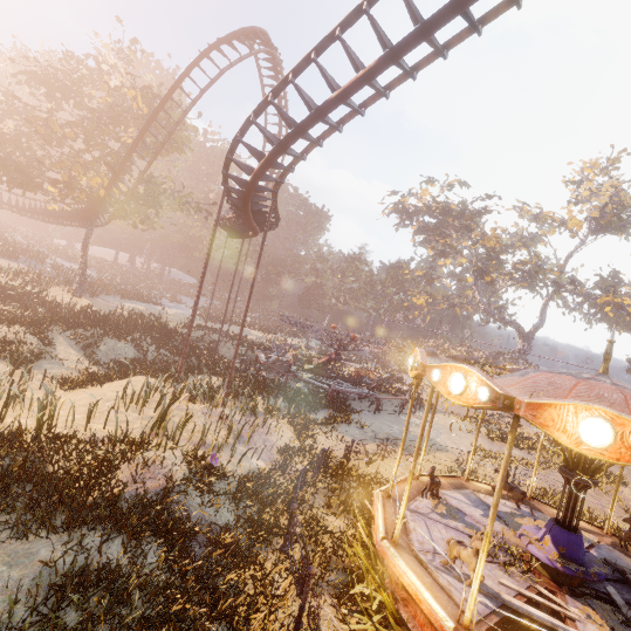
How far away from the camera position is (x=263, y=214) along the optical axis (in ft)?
56.4

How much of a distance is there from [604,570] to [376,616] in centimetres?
468

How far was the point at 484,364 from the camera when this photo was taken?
11043 millimetres

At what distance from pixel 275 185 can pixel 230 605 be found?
13.3 meters

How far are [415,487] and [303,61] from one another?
1238 cm

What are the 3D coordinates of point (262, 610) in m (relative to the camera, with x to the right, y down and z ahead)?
(-1.01, 5.70, 7.44)

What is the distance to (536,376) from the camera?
25.3ft

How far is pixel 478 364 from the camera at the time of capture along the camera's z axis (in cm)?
1144

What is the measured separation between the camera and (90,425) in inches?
438

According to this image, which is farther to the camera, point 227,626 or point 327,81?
point 327,81

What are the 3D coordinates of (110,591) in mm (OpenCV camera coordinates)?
(-3241, 4371, 6147)

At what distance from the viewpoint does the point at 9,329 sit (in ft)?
56.6

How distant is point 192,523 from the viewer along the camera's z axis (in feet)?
28.7

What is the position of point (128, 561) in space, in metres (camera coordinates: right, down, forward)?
(-3.30, 4.34, 6.83)

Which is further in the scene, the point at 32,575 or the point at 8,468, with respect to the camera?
the point at 8,468

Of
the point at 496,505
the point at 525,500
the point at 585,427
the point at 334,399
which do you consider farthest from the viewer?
the point at 334,399

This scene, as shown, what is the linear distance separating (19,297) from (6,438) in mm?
19802

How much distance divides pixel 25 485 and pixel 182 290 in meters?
67.8

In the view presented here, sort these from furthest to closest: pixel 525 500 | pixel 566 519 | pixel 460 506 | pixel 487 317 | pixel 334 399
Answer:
pixel 487 317, pixel 334 399, pixel 525 500, pixel 460 506, pixel 566 519

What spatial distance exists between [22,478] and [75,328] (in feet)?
47.4

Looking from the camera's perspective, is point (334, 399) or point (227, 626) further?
point (334, 399)

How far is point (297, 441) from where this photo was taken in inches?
602

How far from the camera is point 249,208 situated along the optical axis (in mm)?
15850
